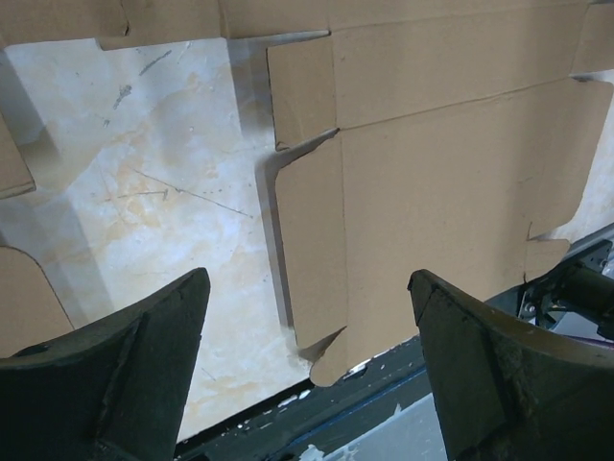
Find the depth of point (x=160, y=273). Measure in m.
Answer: 0.233 m
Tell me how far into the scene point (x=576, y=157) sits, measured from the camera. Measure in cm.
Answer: 41.1 cm
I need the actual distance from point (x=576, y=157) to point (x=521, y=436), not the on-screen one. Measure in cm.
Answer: 43.8 cm
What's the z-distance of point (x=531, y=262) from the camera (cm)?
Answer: 45.4 cm
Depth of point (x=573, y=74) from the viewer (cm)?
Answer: 35.1 cm
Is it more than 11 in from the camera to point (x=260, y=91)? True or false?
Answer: False
